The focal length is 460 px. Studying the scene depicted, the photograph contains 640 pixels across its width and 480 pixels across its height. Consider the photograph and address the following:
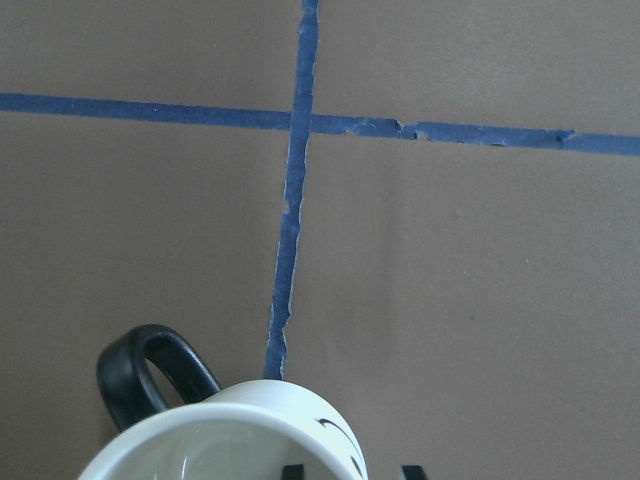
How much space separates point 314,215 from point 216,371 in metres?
0.088

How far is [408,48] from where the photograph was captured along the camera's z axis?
23.7 cm

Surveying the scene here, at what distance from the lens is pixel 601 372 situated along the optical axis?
212mm

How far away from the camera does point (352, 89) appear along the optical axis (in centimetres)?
23.6

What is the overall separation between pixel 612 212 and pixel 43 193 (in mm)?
281

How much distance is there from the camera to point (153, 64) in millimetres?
243

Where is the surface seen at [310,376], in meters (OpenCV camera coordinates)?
(-0.004, 0.063, 0.217)

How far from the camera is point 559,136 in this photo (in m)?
0.228

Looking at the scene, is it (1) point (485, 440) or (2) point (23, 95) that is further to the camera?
(2) point (23, 95)

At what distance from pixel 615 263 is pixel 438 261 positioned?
0.271ft

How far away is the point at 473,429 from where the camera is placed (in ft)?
0.692

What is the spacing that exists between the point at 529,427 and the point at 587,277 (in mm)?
74

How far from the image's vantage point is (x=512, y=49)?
235 millimetres

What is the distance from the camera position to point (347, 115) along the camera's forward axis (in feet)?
0.767

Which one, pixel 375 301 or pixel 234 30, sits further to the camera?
pixel 234 30

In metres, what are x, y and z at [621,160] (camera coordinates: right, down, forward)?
(0.146, -0.040, 0.224)

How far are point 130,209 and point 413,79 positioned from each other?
0.514 ft

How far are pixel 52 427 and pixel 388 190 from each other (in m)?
0.197

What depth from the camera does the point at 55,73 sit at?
0.802ft

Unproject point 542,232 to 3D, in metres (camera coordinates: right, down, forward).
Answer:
(0.106, -0.004, 0.221)

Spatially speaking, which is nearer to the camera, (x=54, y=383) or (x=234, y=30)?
(x=54, y=383)
